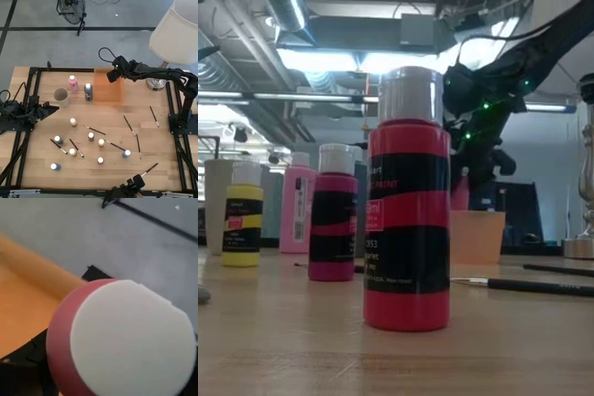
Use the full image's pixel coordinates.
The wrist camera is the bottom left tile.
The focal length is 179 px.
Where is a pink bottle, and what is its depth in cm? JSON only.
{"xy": [124, 337], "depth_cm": 5.6}
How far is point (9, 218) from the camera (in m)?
1.329
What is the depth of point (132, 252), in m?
1.321
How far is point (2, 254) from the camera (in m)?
0.211
